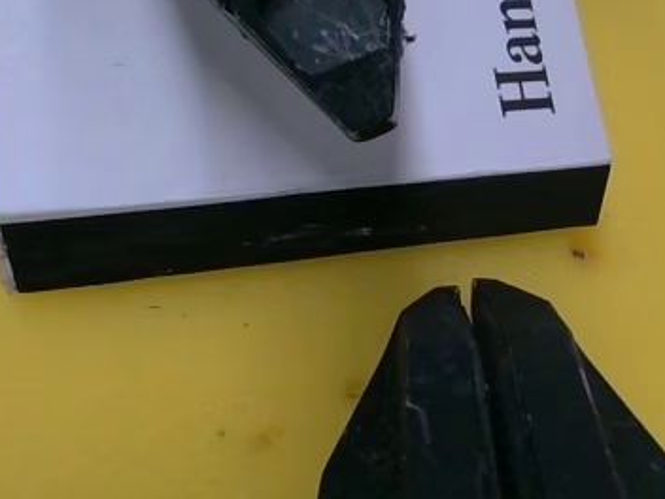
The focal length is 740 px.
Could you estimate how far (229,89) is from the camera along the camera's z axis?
0.101m

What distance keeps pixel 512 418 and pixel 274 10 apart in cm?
5.0

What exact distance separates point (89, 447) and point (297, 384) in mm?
27

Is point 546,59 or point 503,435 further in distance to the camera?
point 546,59

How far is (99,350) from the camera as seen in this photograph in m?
0.101

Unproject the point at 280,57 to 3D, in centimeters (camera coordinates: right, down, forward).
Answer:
(-0.6, -2.2, 8.5)

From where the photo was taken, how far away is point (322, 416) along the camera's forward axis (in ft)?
0.325

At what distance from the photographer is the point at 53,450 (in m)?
0.095

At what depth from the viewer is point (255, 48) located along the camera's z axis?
10.3 centimetres

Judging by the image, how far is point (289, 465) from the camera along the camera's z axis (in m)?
0.096

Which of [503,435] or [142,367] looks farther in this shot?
[142,367]

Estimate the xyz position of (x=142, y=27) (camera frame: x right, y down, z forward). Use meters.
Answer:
(-0.025, -0.030, 0.102)

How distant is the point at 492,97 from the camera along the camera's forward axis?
0.346ft

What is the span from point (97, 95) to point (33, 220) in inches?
0.72

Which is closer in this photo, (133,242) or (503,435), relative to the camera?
(503,435)

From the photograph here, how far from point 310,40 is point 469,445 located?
4.7cm

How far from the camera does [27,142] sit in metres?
0.097

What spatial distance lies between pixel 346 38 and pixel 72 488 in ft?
0.207

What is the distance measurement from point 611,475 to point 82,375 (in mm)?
68

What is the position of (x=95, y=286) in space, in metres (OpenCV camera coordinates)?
(-0.032, 0.005, 0.104)

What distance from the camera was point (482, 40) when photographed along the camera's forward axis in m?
0.108
